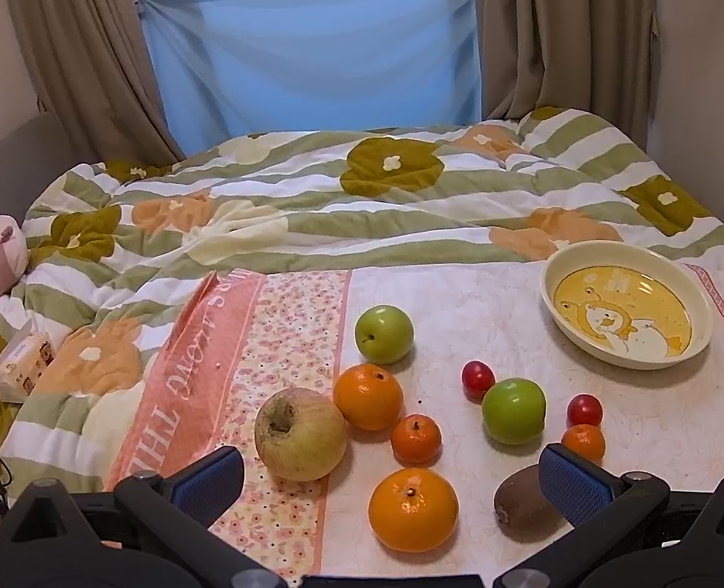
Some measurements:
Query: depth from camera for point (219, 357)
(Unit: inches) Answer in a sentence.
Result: The z-distance from the camera to point (219, 357) is 18.4 inches.
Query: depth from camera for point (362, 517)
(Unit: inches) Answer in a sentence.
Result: The z-distance from the camera to point (362, 517) is 12.4 inches.
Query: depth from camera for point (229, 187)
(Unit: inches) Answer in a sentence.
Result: The z-distance from the camera to point (229, 187) is 45.5 inches.
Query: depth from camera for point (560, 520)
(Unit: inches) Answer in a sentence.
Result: The z-distance from the camera to point (560, 520) is 11.0 inches.
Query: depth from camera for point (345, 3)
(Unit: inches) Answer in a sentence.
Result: The z-distance from the camera to point (345, 3) is 52.9 inches.
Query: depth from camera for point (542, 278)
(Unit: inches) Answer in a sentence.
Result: The z-distance from the camera to point (542, 278) is 17.9 inches.
